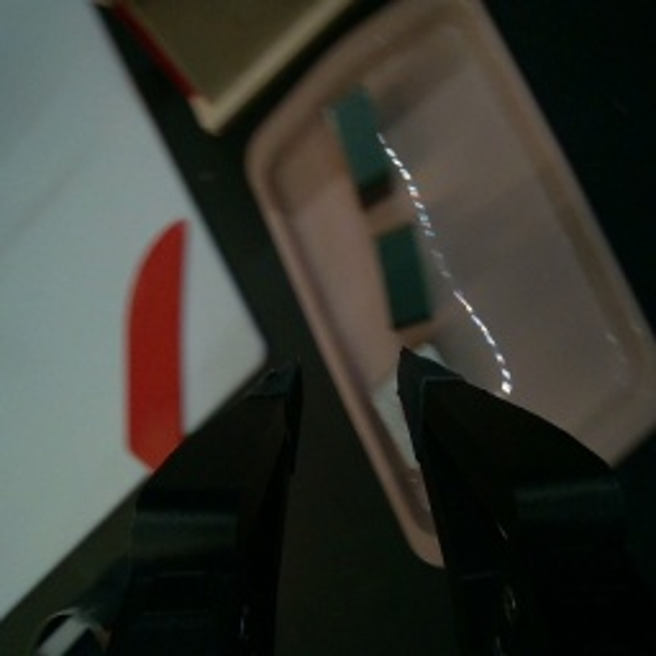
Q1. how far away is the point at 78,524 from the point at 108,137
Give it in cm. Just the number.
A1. 18.9

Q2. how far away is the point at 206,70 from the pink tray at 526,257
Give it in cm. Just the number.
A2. 19.0

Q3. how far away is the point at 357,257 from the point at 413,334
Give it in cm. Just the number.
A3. 4.6

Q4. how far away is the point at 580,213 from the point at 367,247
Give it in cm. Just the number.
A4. 11.0

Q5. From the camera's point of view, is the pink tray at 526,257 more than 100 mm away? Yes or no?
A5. yes

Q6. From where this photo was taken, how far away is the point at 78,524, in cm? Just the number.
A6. 25.9

